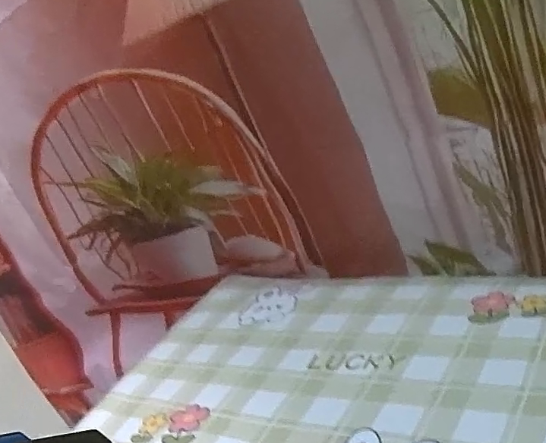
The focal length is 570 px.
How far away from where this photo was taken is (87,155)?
2.511ft

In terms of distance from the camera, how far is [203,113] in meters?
0.66

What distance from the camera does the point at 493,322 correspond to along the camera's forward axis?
0.47 metres

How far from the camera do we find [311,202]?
680 millimetres

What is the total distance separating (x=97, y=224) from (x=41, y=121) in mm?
180

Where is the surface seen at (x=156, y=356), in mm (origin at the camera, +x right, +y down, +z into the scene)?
(-140, 153, 644)

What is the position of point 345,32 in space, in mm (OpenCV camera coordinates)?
(65, -189, 540)

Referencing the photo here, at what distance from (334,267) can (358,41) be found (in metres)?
0.30

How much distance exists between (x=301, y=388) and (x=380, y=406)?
0.09 metres

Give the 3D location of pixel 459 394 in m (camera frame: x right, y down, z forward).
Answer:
(0.141, 0.130, 0.400)

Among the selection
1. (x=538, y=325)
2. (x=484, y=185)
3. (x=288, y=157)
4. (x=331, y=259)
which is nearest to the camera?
(x=538, y=325)

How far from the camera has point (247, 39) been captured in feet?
1.92

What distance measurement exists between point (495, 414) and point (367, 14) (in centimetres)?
37.9

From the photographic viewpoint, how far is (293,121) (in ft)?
2.05

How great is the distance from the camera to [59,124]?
75.2 cm

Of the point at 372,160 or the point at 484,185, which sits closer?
the point at 484,185

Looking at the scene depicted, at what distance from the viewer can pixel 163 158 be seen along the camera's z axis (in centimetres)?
72.4

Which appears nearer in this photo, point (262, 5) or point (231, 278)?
point (262, 5)

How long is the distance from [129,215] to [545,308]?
0.57 meters

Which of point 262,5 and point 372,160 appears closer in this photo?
point 262,5

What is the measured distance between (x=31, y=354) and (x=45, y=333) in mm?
90

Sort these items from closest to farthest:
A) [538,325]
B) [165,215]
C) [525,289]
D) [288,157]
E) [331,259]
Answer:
[538,325]
[525,289]
[288,157]
[331,259]
[165,215]

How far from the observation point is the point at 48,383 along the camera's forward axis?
109.2 cm
